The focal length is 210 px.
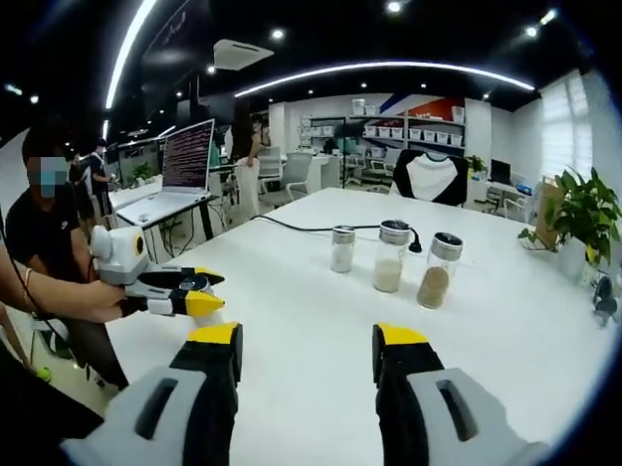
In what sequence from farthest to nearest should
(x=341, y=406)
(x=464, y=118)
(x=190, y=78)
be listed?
(x=464, y=118)
(x=190, y=78)
(x=341, y=406)

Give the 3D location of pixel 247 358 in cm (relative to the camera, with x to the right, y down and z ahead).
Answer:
(-8.5, 17.0, 23.7)

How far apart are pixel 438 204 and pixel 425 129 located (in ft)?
14.431

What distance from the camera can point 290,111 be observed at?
18.610 ft

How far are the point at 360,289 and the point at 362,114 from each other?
17.814 ft

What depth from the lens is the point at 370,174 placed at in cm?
464.1

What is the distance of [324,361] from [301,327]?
0.233 ft

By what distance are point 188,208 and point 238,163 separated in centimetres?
149.7

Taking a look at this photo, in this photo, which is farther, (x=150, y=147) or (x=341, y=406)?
(x=150, y=147)

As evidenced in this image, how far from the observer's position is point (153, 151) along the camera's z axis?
3.864m

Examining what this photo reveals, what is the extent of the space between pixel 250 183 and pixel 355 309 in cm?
188.5

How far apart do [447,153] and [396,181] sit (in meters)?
3.997

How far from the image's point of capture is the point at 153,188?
1.762 metres

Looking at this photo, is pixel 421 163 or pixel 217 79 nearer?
pixel 421 163

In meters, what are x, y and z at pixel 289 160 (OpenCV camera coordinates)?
(-0.281, -0.942, 2.592)

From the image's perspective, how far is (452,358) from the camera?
0.675 feet

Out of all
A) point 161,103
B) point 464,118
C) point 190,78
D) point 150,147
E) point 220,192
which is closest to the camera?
point 190,78

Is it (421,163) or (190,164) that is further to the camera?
(421,163)

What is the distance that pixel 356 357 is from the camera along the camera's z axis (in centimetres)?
23.9

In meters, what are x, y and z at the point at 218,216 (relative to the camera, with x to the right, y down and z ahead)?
(-0.949, -0.174, 2.000)

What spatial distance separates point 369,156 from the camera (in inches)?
194.92

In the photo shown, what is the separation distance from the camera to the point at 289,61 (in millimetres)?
3040

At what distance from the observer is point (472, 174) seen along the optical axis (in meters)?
2.221
